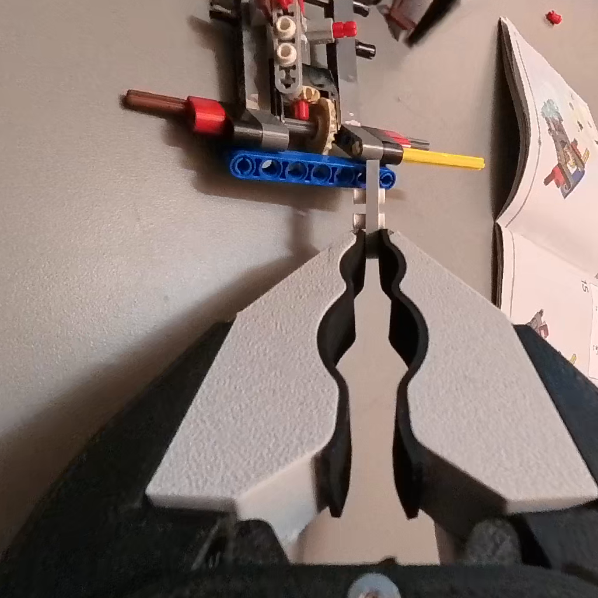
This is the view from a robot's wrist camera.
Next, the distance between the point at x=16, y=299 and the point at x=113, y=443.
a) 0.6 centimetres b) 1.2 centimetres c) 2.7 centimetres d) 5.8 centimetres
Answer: d
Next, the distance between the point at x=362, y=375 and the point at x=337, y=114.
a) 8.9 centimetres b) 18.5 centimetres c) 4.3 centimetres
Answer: a
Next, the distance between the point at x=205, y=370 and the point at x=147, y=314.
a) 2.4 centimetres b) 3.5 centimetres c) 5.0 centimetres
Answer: c
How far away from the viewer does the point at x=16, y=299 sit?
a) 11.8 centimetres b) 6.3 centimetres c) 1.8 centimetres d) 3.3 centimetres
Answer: a
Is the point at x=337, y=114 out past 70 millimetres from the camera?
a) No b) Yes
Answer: b
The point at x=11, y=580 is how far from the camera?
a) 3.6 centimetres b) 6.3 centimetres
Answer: b
